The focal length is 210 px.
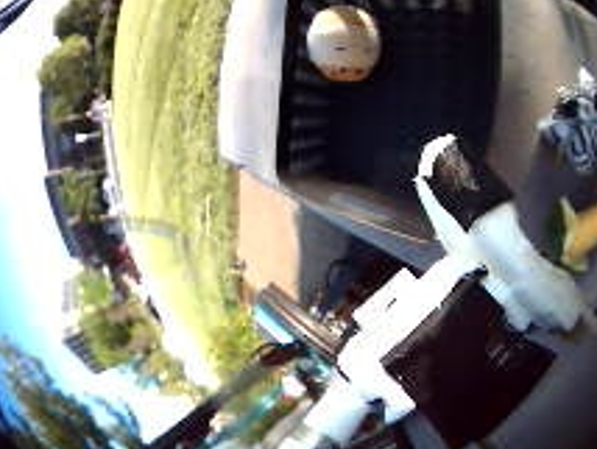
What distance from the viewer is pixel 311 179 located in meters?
0.388

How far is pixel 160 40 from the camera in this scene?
6.061 ft

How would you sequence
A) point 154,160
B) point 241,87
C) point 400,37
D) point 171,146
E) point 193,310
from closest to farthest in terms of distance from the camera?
1. point 400,37
2. point 241,87
3. point 171,146
4. point 154,160
5. point 193,310

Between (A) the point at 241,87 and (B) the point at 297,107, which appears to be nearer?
(B) the point at 297,107

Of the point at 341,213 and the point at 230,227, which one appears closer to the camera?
the point at 341,213

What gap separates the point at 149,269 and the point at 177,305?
41.77 inches

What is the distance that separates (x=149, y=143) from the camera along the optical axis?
310.8 centimetres

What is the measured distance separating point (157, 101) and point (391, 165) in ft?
11.321

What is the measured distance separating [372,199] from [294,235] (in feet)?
3.770

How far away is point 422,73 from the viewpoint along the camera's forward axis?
0.831ft

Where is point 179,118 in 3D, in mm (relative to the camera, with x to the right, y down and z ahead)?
(-1372, -1153, 2018)

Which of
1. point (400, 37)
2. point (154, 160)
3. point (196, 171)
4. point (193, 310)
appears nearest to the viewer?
point (400, 37)

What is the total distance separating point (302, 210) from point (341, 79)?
1053 millimetres

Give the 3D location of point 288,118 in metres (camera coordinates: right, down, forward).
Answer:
(-0.017, -0.173, 0.318)

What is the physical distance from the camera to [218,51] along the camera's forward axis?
4.071ft

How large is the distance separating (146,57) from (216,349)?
4291 mm

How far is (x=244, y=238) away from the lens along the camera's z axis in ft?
6.414

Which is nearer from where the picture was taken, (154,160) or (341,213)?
(341,213)

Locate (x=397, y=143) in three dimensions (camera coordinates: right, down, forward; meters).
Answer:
(0.176, -0.138, 0.331)

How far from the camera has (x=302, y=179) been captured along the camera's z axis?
0.381 m

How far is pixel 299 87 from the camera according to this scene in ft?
0.998

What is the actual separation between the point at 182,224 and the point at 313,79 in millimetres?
3305

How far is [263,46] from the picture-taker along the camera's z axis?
0.415 meters
